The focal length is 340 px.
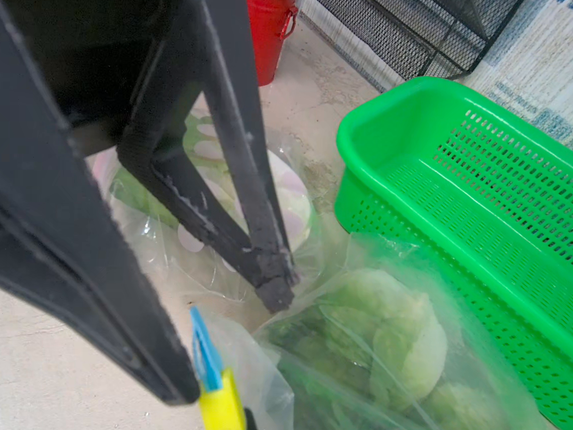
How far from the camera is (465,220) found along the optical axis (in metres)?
0.478

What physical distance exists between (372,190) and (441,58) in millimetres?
349

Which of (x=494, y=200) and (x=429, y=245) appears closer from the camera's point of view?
(x=429, y=245)

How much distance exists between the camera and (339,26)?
0.708 m

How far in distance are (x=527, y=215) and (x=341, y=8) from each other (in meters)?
0.464

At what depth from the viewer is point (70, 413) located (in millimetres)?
208

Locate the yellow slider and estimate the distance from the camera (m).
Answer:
(223, 416), 0.081 m

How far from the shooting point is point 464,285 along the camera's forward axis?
31.3cm

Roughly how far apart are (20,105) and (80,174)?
1.4 cm

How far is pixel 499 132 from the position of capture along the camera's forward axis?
47.7 centimetres

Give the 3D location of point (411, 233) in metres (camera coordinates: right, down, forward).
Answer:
(0.108, 0.017, 0.327)

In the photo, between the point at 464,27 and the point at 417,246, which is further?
the point at 464,27

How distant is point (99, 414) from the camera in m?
0.214

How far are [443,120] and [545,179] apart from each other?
0.429 ft

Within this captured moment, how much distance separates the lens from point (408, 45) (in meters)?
0.618

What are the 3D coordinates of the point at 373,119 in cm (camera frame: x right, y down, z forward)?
(8.8, -9.3, 39.0)

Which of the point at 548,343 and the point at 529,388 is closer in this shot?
the point at 548,343

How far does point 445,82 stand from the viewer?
0.482 metres
